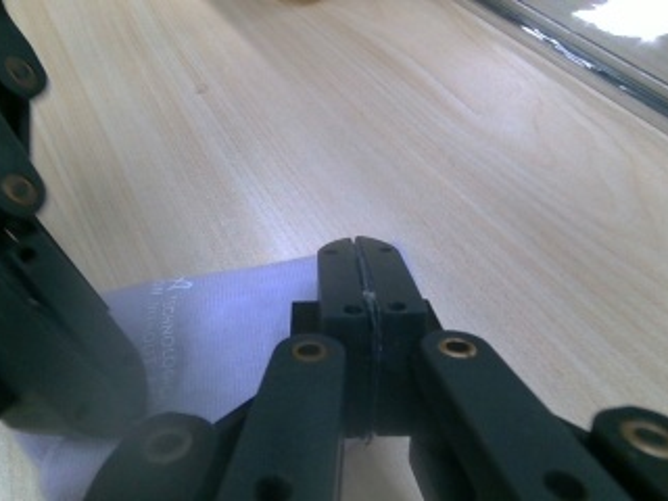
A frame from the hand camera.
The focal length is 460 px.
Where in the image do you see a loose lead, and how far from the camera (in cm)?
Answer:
not in the image
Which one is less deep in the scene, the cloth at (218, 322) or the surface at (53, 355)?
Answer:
the surface at (53, 355)
